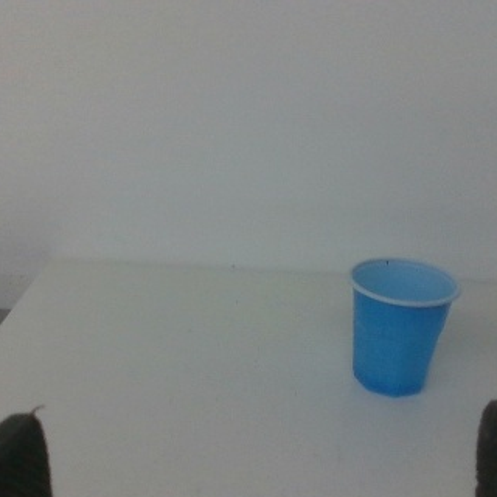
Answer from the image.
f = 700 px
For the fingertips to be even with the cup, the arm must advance 29.8 centimeters.
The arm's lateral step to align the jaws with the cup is 9.7 centimeters to the right.
